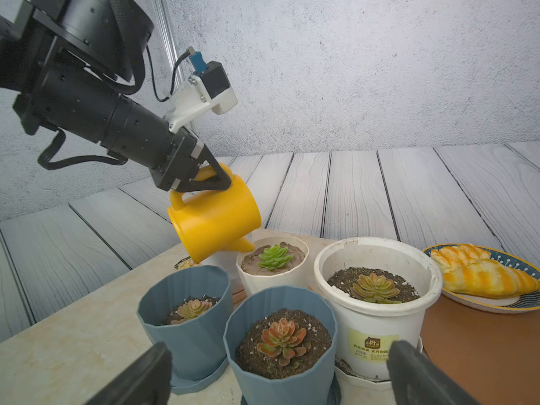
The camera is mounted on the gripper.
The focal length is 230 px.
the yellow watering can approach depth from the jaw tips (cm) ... 23.0
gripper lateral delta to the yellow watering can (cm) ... 10.2 to the left
